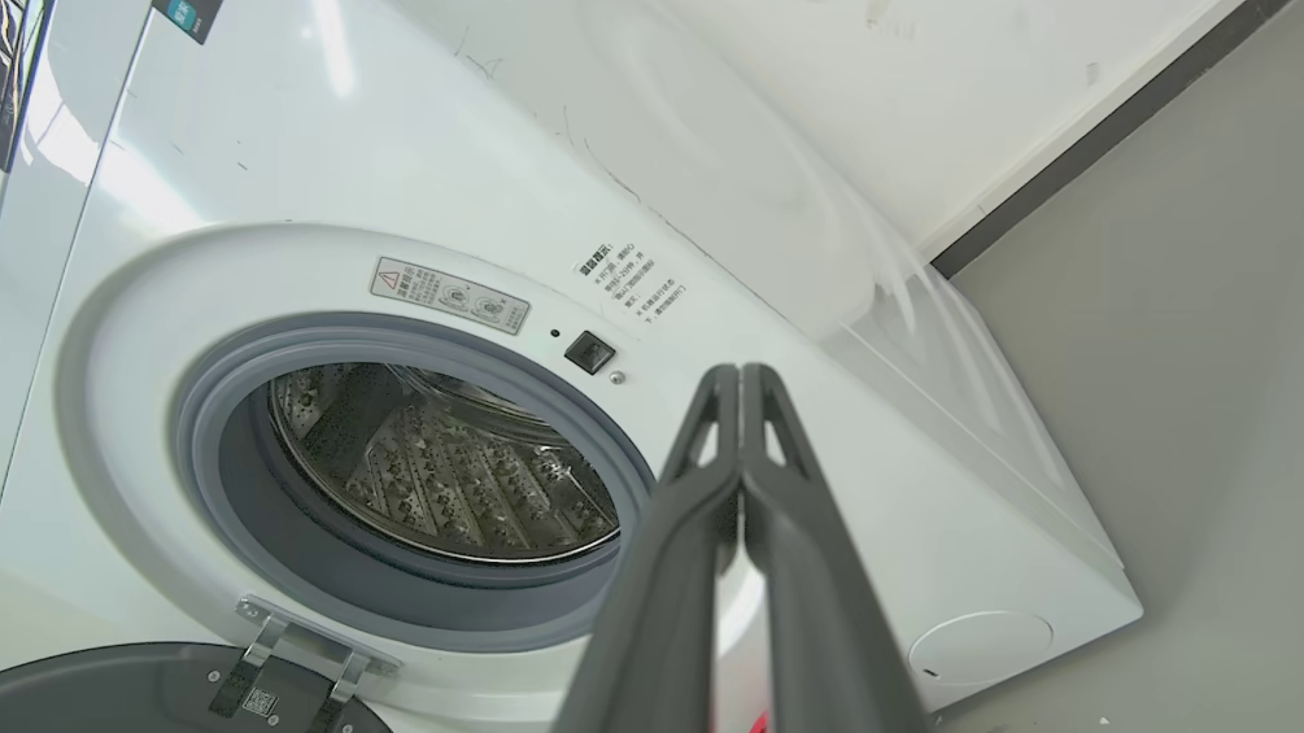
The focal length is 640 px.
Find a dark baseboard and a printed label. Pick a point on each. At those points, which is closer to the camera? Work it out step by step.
Dark baseboard: at (1234, 27), depth: about 77.4 cm
Printed label: at (415, 284), depth: about 35.0 cm
Comparison: 35.0 < 77.4
Answer: printed label
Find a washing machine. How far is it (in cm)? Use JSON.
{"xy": [375, 206], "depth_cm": 30.3}
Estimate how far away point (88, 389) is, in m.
0.393
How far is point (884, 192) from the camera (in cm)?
94.3
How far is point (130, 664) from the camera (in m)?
0.454
